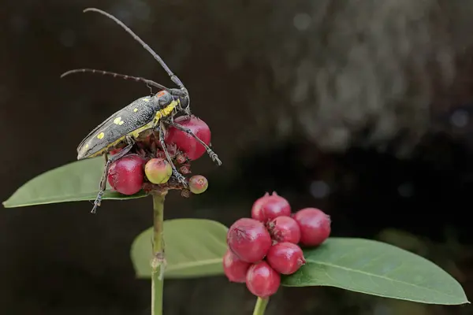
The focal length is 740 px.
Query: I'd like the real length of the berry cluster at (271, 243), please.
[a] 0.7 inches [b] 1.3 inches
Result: a
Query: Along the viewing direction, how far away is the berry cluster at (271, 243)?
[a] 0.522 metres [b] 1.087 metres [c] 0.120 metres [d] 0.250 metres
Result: c
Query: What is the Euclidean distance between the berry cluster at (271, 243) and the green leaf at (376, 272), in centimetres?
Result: 1.8 centimetres
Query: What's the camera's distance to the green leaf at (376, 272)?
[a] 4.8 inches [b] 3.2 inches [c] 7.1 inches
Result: a
